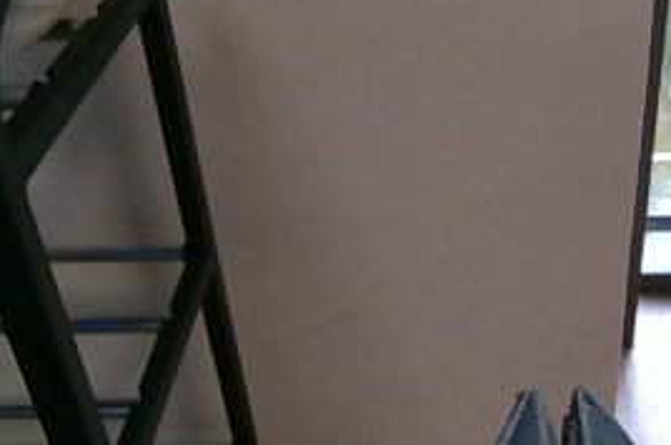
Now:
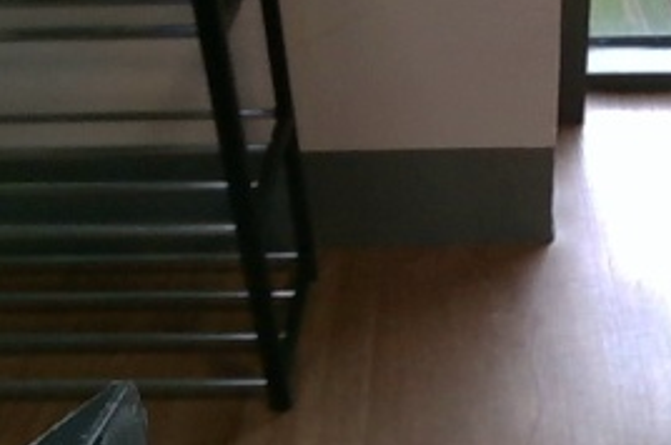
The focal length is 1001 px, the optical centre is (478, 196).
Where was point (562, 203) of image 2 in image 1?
hidden
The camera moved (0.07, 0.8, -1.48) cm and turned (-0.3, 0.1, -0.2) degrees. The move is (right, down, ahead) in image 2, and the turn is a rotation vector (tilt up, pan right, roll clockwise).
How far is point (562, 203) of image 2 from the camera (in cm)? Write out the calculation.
Match in image 1: hidden, so can't triangulate
Estimated depth ≈ 109.6 cm
